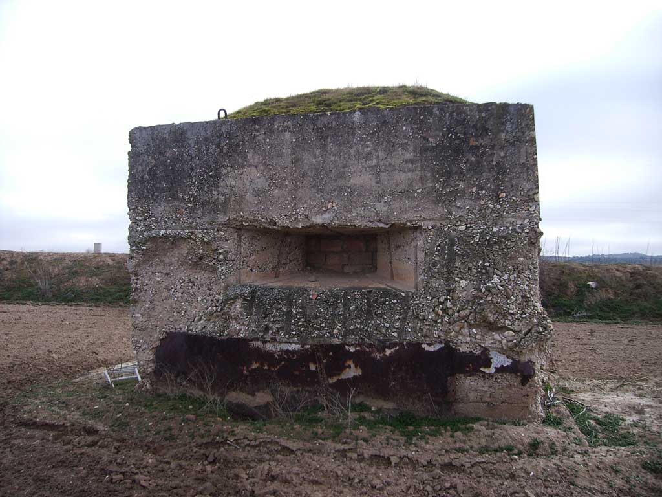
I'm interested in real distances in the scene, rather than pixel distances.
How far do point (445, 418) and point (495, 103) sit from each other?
8.73 feet

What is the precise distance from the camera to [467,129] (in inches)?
138

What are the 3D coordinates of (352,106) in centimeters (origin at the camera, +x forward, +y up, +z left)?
(425, 145, -22)

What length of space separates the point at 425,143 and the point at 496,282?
1.32 m

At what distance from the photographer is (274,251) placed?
442cm

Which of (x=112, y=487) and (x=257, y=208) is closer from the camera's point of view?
(x=112, y=487)

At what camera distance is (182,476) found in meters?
2.93

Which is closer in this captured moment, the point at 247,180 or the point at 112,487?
the point at 112,487

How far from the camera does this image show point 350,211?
3676mm

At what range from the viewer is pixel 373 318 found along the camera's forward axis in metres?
3.62

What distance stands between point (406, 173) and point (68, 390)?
4322mm

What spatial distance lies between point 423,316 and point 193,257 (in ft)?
7.37

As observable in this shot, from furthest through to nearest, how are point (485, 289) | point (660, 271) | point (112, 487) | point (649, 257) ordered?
point (649, 257)
point (660, 271)
point (485, 289)
point (112, 487)

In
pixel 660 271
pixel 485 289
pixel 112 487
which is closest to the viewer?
pixel 112 487

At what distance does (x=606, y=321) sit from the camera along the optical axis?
11.3 meters

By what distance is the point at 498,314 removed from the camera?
135 inches

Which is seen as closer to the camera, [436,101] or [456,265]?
[456,265]

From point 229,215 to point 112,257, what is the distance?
52.9 feet

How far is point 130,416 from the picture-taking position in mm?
3766

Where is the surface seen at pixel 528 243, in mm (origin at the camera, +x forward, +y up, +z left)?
(3426, 40, -1630)

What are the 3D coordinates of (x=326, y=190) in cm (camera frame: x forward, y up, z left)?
(373, 52, 4)

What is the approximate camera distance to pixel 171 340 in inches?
161

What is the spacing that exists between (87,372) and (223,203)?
3.30 metres
